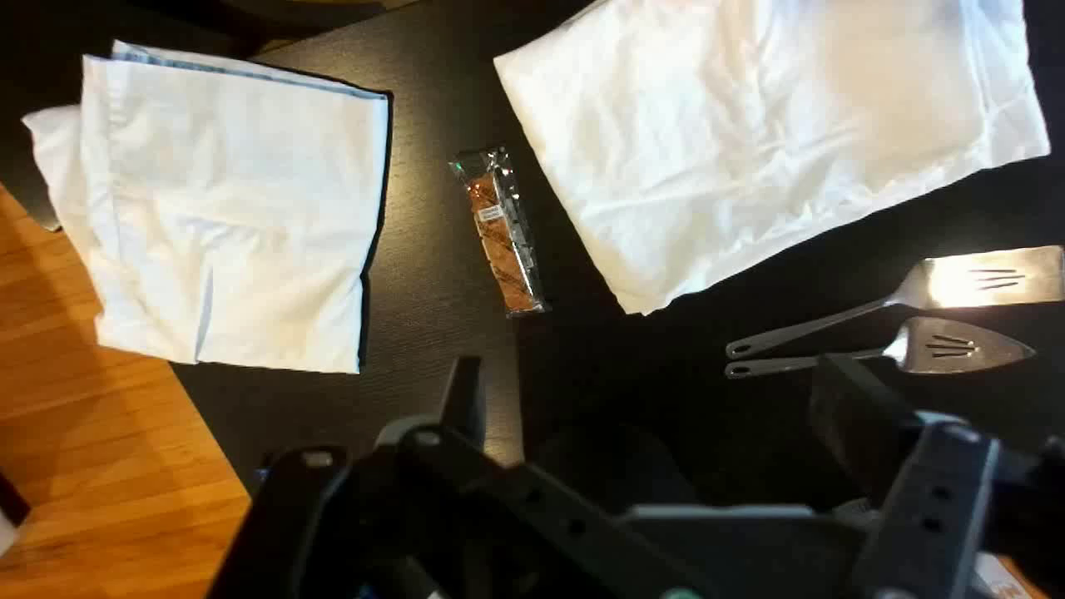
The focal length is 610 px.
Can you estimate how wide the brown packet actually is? About 1.7 inches.
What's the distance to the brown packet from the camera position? About 21.0 inches.
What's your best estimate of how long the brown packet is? About 6.0 inches.
